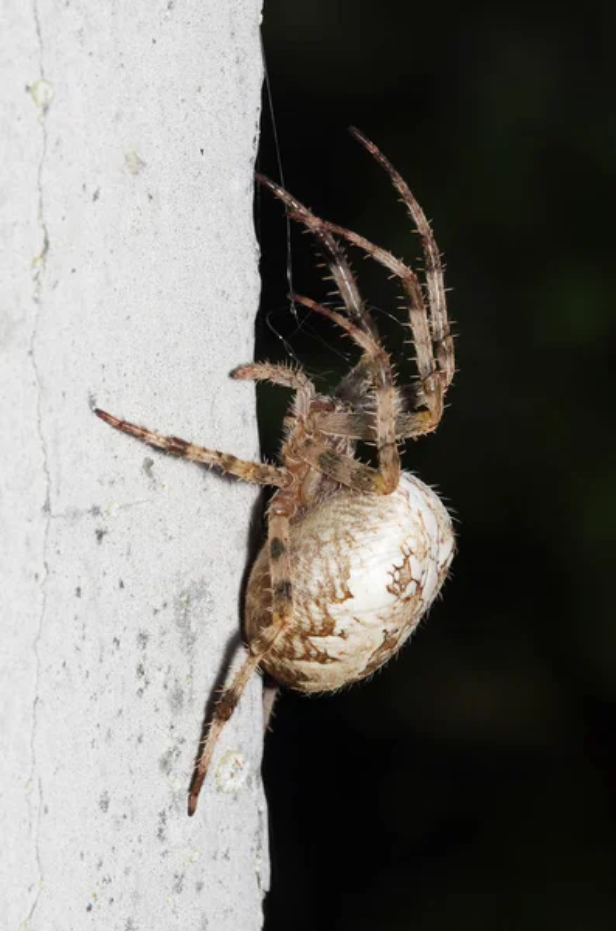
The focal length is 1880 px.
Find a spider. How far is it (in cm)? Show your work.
Location: (332, 497)
Opposite edges: (193, 813), (388, 162)
Apparent span = √((388 − 193)² + (813 − 162)²) = 680 px
Real span ≈ 3.3 cm
Distance = focal length × real span / apparent span = 1880 × 3.3 / 680 = 9.1 cm
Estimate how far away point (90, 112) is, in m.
0.07
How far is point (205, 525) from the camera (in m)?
0.09
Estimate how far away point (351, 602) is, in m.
0.09
